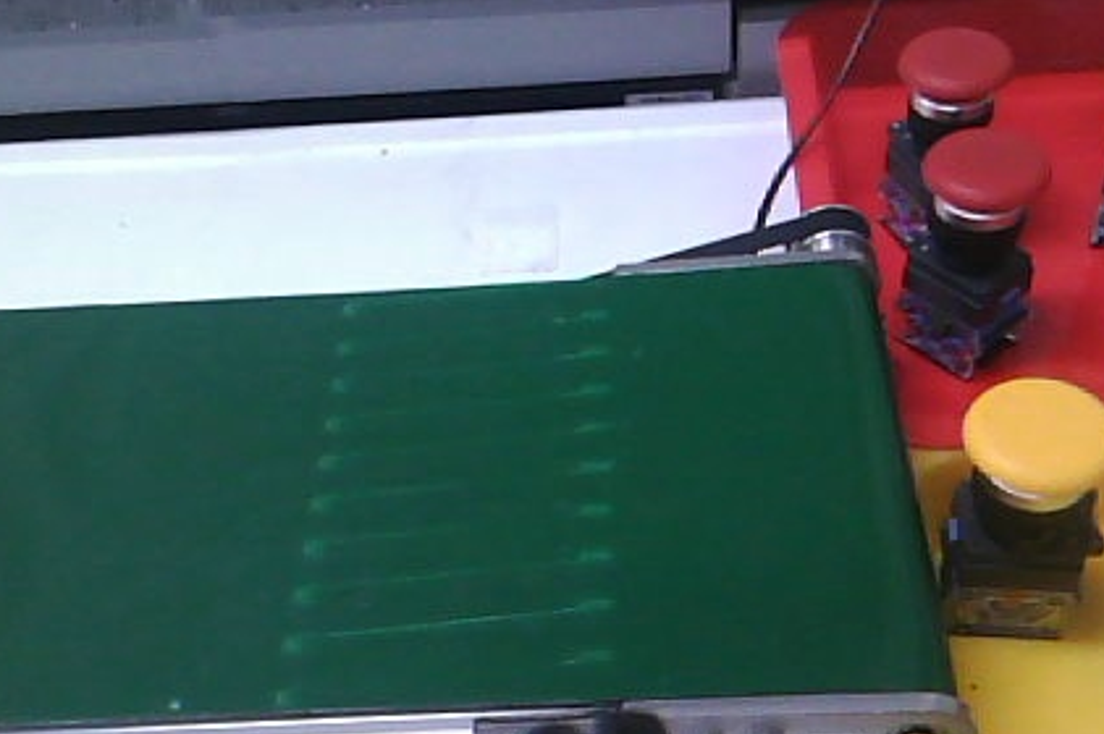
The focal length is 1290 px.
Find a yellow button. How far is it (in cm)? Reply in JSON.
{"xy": [1042, 433], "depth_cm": 32.4}
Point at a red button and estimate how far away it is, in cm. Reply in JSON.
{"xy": [953, 64], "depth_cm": 43.3}
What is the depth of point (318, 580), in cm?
32.6
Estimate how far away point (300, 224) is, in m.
0.535
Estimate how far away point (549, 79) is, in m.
0.572
